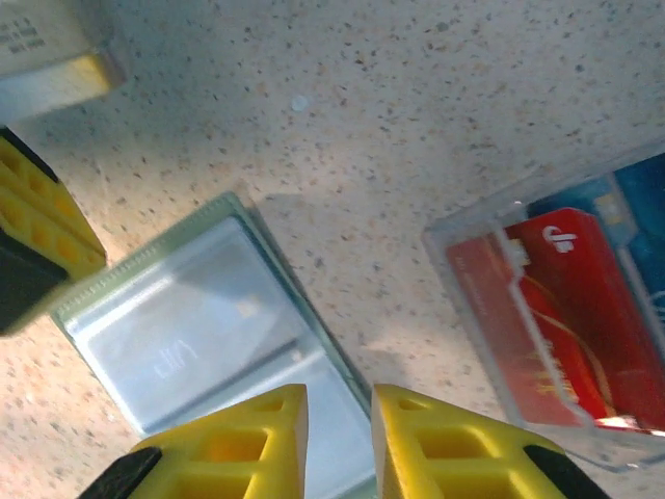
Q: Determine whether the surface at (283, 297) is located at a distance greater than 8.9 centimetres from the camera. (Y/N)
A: Y
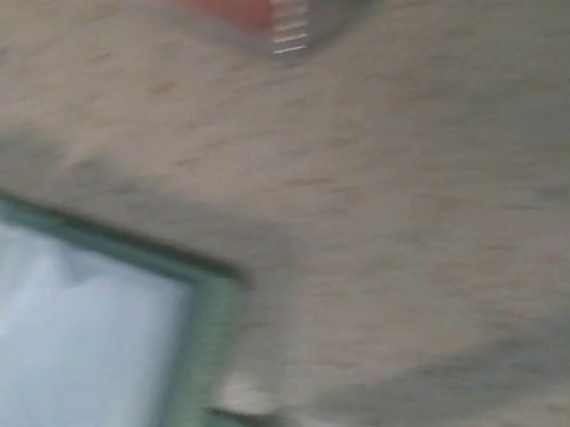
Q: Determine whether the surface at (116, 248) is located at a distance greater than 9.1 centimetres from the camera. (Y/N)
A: Y
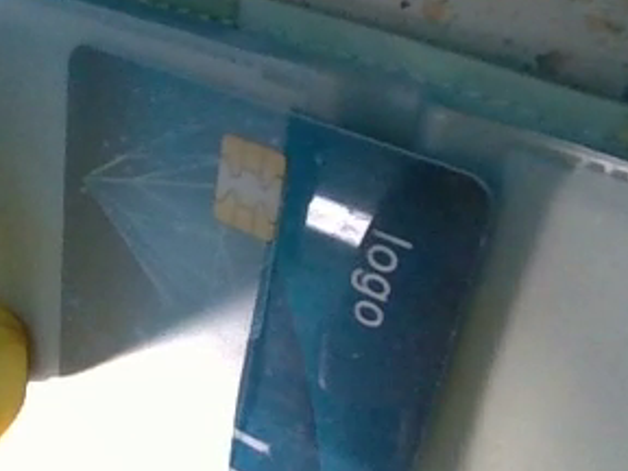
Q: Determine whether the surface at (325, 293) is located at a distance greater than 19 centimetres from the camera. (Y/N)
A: N
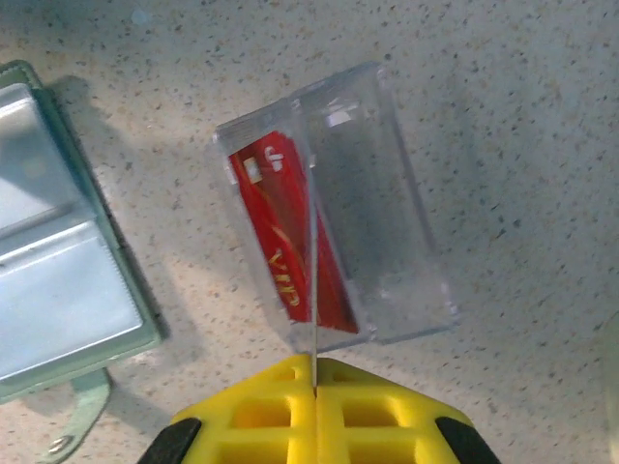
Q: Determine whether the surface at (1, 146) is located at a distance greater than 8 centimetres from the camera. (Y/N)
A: Y
